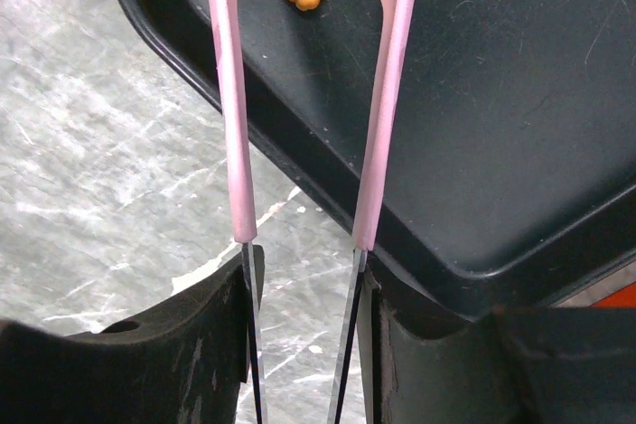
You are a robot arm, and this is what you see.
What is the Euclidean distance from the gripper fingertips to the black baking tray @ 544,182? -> 120 millimeters
